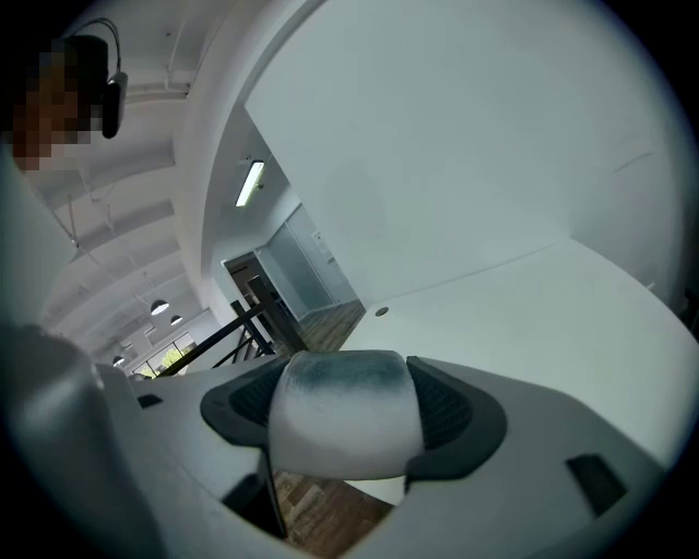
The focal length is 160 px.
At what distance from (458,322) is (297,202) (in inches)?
138.63

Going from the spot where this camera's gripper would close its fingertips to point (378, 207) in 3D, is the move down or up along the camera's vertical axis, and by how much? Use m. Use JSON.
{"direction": "up", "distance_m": 0.310}

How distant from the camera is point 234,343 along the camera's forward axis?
8.348 ft

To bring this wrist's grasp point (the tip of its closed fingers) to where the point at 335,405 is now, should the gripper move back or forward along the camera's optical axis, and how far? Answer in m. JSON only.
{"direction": "back", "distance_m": 0.045}

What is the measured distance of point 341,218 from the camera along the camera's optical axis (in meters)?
0.678

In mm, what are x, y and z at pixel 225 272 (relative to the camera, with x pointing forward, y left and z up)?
(3477, 3003, 123)

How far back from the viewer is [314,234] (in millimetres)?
3423

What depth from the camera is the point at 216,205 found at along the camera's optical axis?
140.3 cm

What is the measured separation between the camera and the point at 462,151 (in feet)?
1.166

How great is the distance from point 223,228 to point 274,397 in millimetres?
4837

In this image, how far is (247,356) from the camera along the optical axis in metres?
2.397

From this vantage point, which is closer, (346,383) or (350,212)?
(346,383)

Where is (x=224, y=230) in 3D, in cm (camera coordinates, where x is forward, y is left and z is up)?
(354.0, 316.6, 118.9)

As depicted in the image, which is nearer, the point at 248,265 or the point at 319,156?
the point at 319,156

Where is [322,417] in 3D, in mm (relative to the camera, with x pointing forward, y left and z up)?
(58, 11, -61)

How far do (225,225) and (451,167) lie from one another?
185.22 inches

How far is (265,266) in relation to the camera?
14.387 feet

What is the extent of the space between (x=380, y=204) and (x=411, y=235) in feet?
0.516

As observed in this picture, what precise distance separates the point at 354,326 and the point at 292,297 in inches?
110.04

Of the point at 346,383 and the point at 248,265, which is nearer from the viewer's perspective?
the point at 346,383

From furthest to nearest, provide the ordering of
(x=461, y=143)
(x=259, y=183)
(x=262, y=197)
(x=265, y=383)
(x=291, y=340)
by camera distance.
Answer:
(x=262, y=197), (x=259, y=183), (x=291, y=340), (x=461, y=143), (x=265, y=383)

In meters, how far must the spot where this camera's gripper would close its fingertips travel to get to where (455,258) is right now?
0.564

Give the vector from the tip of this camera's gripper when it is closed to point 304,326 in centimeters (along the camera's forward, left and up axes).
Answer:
(390.9, 112.3, -121.0)

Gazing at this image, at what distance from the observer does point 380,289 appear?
0.734 meters

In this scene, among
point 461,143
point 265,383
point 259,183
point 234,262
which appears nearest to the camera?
point 265,383

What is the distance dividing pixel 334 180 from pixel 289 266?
4.065m

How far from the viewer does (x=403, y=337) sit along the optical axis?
427mm
